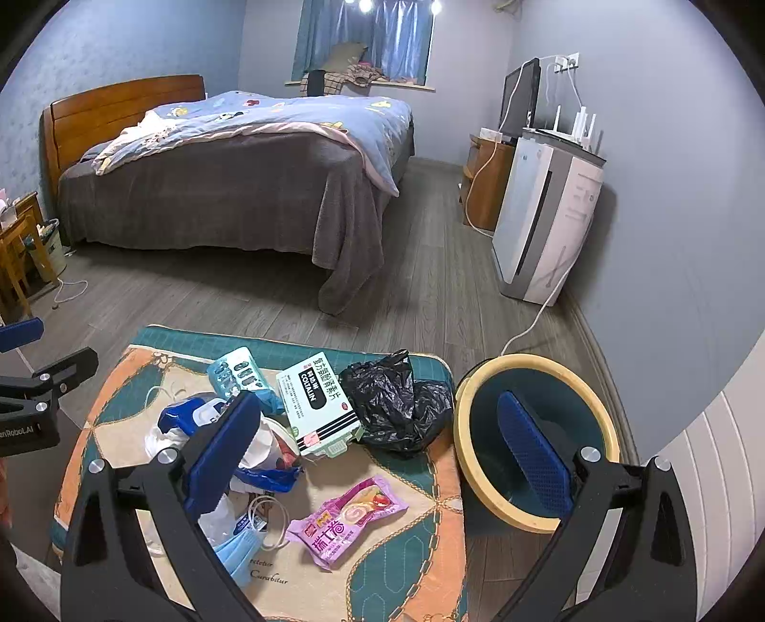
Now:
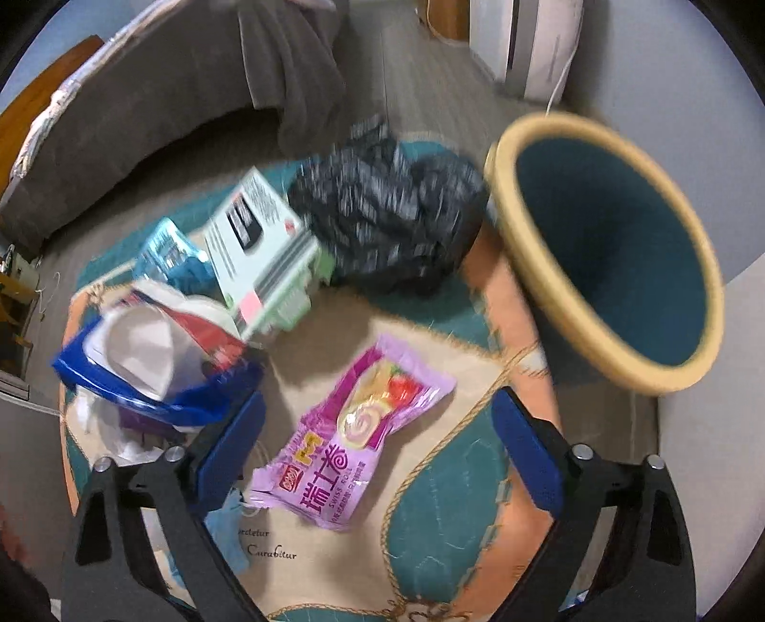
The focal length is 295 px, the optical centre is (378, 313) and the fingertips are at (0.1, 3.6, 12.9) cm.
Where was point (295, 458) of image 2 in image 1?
[315, 521]
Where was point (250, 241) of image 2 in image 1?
[315, 400]
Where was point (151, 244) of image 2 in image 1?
[230, 360]
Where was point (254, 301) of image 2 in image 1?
[315, 438]
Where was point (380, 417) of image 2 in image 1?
[366, 511]
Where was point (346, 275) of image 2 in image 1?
[365, 439]
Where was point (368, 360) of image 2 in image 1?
[366, 483]
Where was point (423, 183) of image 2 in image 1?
[418, 399]
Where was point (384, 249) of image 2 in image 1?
[389, 432]
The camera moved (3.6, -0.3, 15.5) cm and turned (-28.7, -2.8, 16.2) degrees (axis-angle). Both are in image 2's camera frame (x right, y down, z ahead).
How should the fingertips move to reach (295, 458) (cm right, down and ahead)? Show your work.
Same point in image 1: (315, 521)
Lens distortion: too large to triangulate
Depth ≈ 13.6 cm
Right of the camera ≈ -4.4 cm
Down from the camera ≈ 7.6 cm
From the fingertips = (right, down, depth) - fingertips = (-4.4, 7.6, 13.6) - (0.1, 3.6, 12.9) = (-4.5, 4.0, 0.7) cm
If I closed now, would that point be between the fingertips? no
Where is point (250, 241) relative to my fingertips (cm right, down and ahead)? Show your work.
Same point in image 1: (315, 400)
Lens distortion: too large to triangulate
Depth ≈ 17.3 cm
Right of the camera ≈ -8.2 cm
Down from the camera ≈ -4.6 cm
From the fingertips = (right, down, depth) - fingertips = (-8.2, -4.6, 17.3) - (0.1, 3.6, 12.9) = (-8.3, -8.2, 4.4) cm
If I closed now, would that point be between the fingertips? no
